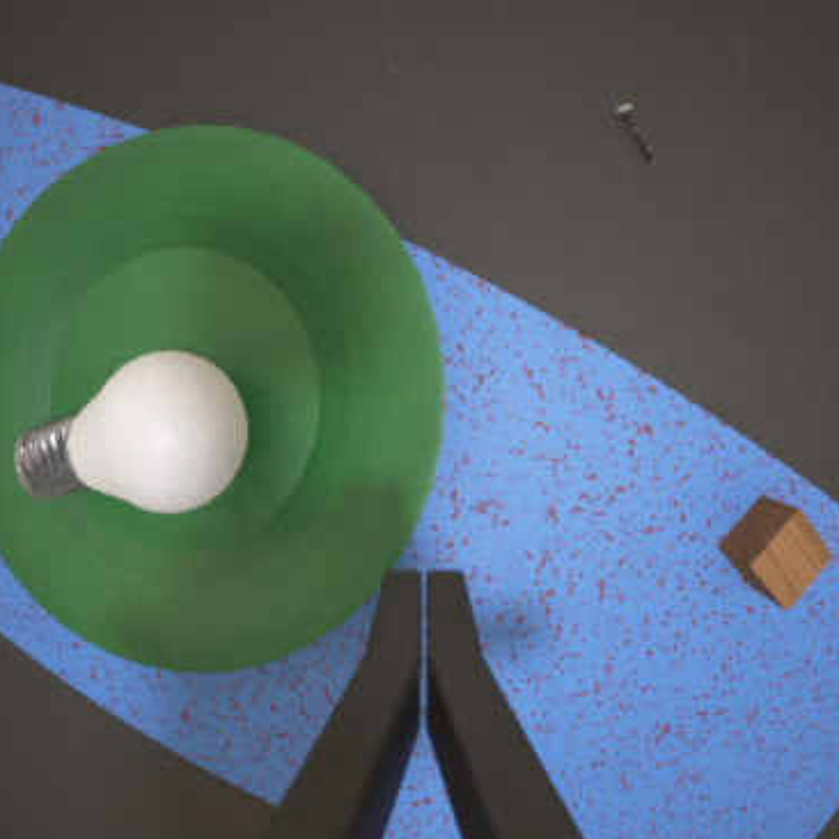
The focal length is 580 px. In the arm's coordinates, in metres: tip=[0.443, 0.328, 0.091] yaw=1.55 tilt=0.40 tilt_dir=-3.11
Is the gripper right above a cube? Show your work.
Cube: at (775, 551)
Going straight down, the gripper lands at: (429, 515)
Gap right in the picture ≈ 0.119 m
Gap up in the picture ≈ -0.009 m
Picture right, in the arm's axes = (cos(yaw), sin(yaw)) = (cos(1.55), sin(1.55)) = (0.021, 1.000)
Picture up, in the arm's axes = (-sin(yaw), cos(yaw)) = (-1.000, 0.021)
Move = gap right · picture right + gap up · picture up = 0.119 · (0.021, 1.000) + (-0.009) · (-1.000, 0.021) = (0.011, 0.119) m
Target = tip + move = (0.443, 0.328) + (0.011, 0.119) = (0.454, 0.447) m
Distance to move = √(0.011² + 0.119²) = 0.120 m
Lined up (within 0.02 m)? 0.120 ≥ 0.02, so no
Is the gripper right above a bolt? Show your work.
Bolt: at (636, 131)
Going straight down, the gripper lands at: (429, 515)
Gap right in the picture ≈ 0.075 m
Gap up in the picture ≈ 0.141 m
Picture right, in the arm's axes = (cos(yaw), sin(yaw)) = (cos(1.55), sin(1.55)) = (0.021, 1.000)
Picture up, in the arm's axes = (-sin(yaw), cos(yaw)) = (-1.000, 0.021)
Move = gap right · picture right + gap up · picture up = 0.075 · (0.021, 1.000) + 0.141 · (-1.000, 0.021) = (-0.139, 0.078) m
Target = tip + move = (0.443, 0.328) + (-0.139, 0.078) = (0.304, 0.406) m
Distance to move = √((-0.139)² + 0.078²) = 0.159 m
Lined up (within 0.02 m)? 0.159 ≥ 0.02, so no
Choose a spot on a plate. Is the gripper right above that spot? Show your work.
Plate: at (299, 358)
Going straight down, the gripper lands at: (429, 515)
Gap right in the picture ≈ -0.044 m
Gap up in the picture ≈ 0.054 m
Picture right, in the arm's axes = (cos(yaw), sin(yaw)) = (cos(1.55), sin(1.55)) = (0.021, 1.000)
Picture up, in the arm's axes = (-sin(yaw), cos(yaw)) = (-1.000, 0.021)
Move = gap right · picture right + gap up · picture up = -0.044 · (0.021, 1.000) + 0.054 · (-1.000, 0.021) = (-0.055, -0.043) m
Target = tip + move = (0.443, 0.328) + (-0.055, -0.043) = (0.388, 0.285) m
Distance to move = √((-0.055)² + (-0.043)²) = 0.070 m
Lined up (within 0.02 m)? 0.070 ≥ 0.02, so no
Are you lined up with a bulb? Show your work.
Bulb: at (143, 438)
Going straight down, the gripper lands at: (429, 515)
Gap right in the picture ≈ -0.077 m
Gap up in the picture ≈ 0.030 m
Picture right, in the arm's axes = (cos(yaw), sin(yaw)) = (cos(1.55), sin(1.55)) = (0.021, 1.000)
Picture up, in the arm's axes = (-sin(yaw), cos(yaw)) = (-1.000, 0.021)
Move = gap right · picture right + gap up · picture up = -0.077 · (0.021, 1.000) + 0.030 · (-1.000, 0.021) = (-0.032, -0.076) m
Target = tip + move = (0.443, 0.328) + (-0.032, -0.076) = (0.411, 0.252) m
Distance to move = √((-0.032)² + (-0.076)²) = 0.082 m
Lined up (within 0.02 m)? 0.082 ≥ 0.02, so no
